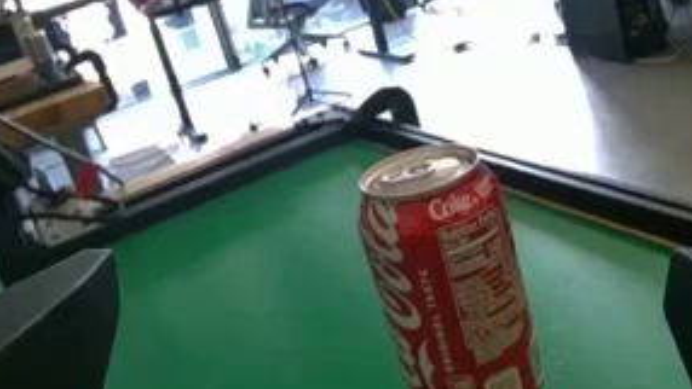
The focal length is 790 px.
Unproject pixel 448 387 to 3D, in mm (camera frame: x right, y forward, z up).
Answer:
(44, 337, -82)

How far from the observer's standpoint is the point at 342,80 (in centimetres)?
401.5

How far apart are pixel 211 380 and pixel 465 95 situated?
10.005ft

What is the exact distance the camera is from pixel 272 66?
4.293 m

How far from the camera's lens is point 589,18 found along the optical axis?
134.29 inches

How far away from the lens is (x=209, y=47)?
431.2 cm

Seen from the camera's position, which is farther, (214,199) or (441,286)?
(214,199)

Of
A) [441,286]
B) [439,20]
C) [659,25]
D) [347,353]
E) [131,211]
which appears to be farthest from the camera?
[439,20]

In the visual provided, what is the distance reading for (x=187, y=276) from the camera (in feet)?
1.934

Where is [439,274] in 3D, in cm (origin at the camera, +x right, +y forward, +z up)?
(3.7, 31.5, -3.2)

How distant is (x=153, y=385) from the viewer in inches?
18.20

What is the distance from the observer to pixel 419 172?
319 mm

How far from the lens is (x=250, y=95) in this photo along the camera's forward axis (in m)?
4.117

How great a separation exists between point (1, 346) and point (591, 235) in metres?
0.445

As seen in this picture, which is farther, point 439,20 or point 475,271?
point 439,20

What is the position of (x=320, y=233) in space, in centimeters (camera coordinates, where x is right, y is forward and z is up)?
(-2.0, 60.4, -2.9)

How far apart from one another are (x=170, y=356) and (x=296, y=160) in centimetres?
31.3

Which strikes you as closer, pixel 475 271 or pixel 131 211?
pixel 475 271

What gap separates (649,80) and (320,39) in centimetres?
190.3

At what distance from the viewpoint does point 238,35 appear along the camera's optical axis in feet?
14.118

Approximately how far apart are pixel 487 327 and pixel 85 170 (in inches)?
21.38

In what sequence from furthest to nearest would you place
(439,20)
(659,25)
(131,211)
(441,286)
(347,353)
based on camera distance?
(439,20) > (659,25) > (131,211) > (347,353) > (441,286)

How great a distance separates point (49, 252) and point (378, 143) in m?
0.315
